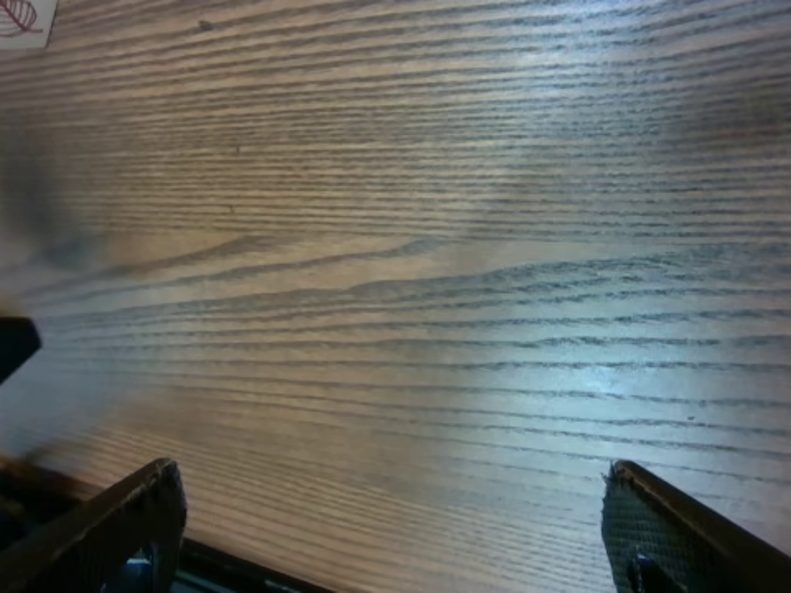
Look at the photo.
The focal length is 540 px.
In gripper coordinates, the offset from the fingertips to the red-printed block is 14.1cm to the left, 7.8cm up and 15.0cm forward.
